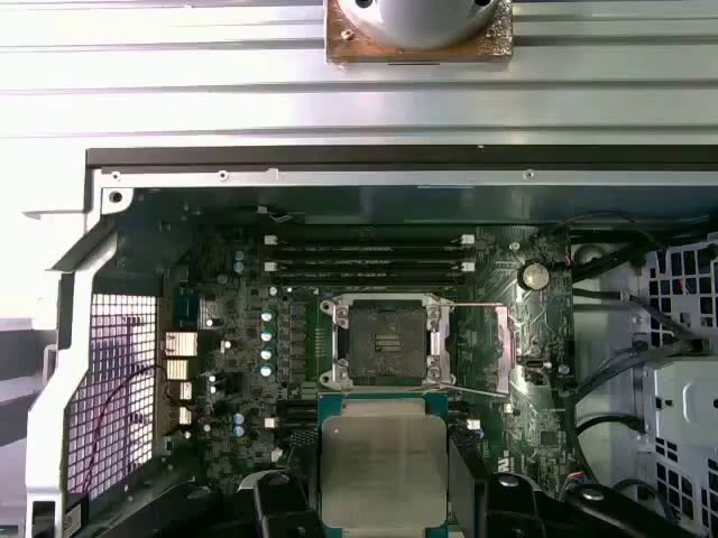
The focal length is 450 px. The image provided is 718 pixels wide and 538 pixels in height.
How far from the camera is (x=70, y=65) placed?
1.239 feet

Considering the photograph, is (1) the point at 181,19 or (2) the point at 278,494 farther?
(1) the point at 181,19

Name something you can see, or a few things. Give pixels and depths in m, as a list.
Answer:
- thin locking lever (507, 343): 0.287 m
- cpu (381, 460): 0.156 m

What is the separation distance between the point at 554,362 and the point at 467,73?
24.6 cm

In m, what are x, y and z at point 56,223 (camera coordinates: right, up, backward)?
(-0.139, 0.023, -0.204)

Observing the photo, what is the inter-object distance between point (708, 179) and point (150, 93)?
0.39 meters

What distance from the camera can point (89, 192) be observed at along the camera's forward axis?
205 mm

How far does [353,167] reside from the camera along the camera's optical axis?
0.652 feet

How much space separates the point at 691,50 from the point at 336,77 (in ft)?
0.97

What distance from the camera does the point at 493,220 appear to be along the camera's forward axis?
331 mm

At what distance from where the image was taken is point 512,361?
33.7 centimetres

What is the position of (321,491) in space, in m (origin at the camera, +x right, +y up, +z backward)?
(-0.012, -0.076, -0.155)

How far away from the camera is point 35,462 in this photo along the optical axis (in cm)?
19.6

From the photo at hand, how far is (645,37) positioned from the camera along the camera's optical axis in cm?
36.8

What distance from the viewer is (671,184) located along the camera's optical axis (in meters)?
0.20

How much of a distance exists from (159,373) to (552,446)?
293 mm

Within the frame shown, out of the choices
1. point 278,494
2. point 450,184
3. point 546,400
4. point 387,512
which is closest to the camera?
point 278,494

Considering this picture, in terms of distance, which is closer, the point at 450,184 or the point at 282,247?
the point at 450,184
